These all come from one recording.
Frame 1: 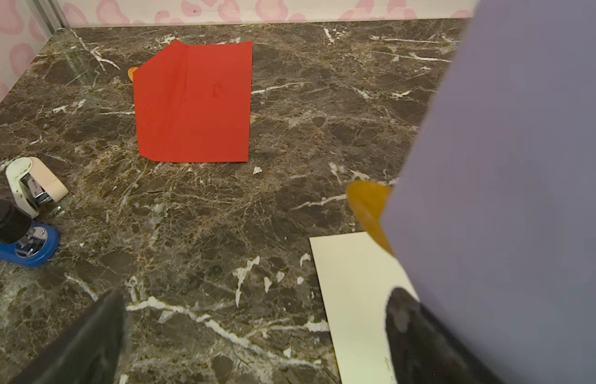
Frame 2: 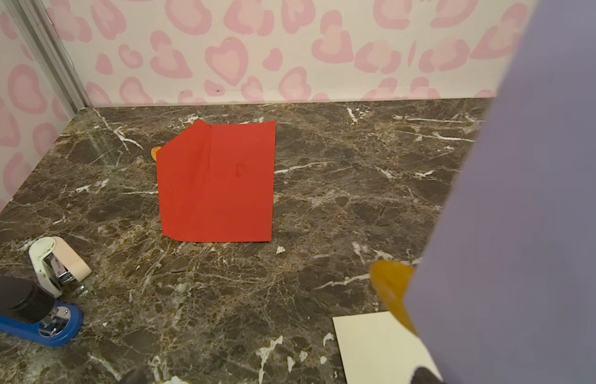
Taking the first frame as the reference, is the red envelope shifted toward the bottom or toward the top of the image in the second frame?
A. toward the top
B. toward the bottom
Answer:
B.
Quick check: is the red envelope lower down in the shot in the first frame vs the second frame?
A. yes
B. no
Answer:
B.
